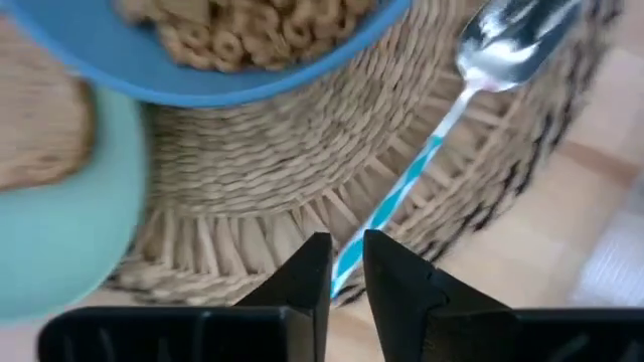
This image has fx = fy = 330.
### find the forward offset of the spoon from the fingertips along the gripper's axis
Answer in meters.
0.062 m

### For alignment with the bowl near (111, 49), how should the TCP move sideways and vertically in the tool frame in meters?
left by 0.082 m and up by 0.060 m

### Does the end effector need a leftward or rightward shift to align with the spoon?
right

